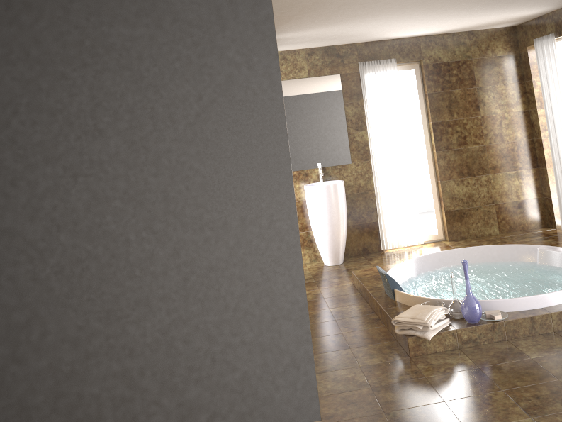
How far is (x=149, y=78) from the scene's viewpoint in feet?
11.0

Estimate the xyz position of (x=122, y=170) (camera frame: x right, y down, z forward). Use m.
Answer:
(-0.86, -0.22, 3.42)

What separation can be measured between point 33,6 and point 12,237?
1238 mm

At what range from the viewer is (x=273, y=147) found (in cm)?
346

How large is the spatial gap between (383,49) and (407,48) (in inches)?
12.0

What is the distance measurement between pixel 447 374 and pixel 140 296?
1.87m

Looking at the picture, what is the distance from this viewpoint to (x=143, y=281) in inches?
138

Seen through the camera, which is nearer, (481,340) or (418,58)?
(481,340)

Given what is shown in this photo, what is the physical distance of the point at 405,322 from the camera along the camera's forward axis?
431 centimetres

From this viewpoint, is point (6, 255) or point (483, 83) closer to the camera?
point (6, 255)

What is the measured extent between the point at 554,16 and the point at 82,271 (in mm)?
5545

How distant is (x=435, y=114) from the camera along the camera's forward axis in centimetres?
736

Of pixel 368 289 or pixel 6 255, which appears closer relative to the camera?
pixel 6 255

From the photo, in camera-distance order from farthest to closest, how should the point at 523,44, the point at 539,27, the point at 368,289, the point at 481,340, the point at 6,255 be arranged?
the point at 523,44
the point at 539,27
the point at 368,289
the point at 481,340
the point at 6,255

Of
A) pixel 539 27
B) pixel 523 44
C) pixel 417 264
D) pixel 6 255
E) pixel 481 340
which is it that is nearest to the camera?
pixel 6 255

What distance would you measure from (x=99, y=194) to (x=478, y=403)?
2.30m

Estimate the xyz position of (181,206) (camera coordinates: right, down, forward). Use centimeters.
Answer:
(-54, -3, 346)

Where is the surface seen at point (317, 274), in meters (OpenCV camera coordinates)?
(0.39, 0.65, 6.88)

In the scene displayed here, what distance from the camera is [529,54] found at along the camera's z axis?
7148 millimetres

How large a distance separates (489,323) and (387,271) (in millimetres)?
1785

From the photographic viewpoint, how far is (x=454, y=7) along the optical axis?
541 centimetres

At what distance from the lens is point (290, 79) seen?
23.6 ft

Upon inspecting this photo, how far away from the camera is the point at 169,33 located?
3.34 meters
